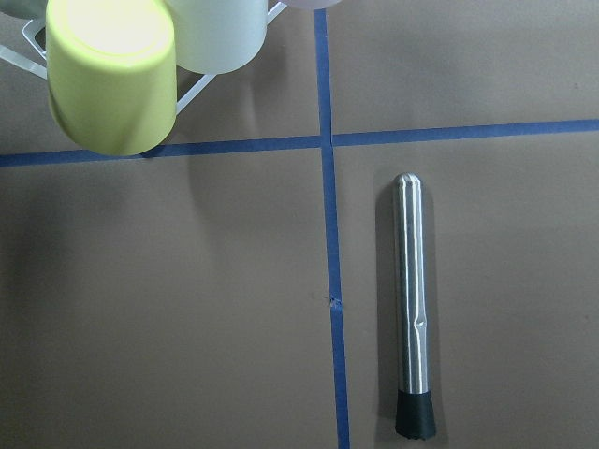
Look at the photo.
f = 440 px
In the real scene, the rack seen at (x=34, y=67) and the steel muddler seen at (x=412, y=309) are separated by 0.320 meters, point to point.
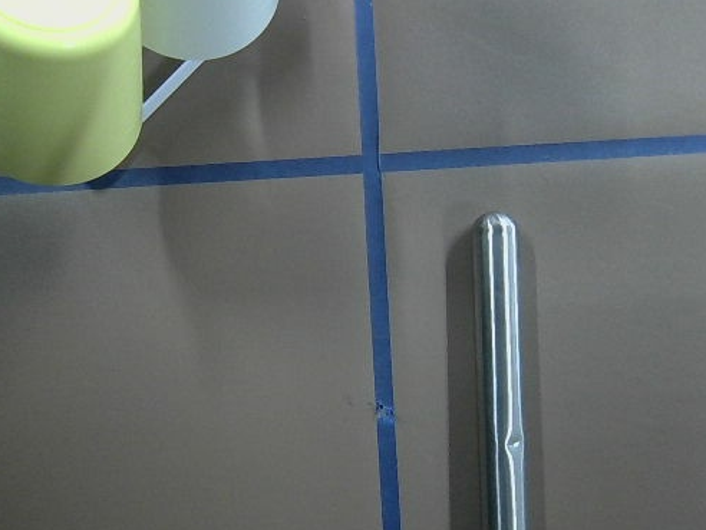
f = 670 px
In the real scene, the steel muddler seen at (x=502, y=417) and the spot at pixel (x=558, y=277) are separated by 0.080 meters, point to point.
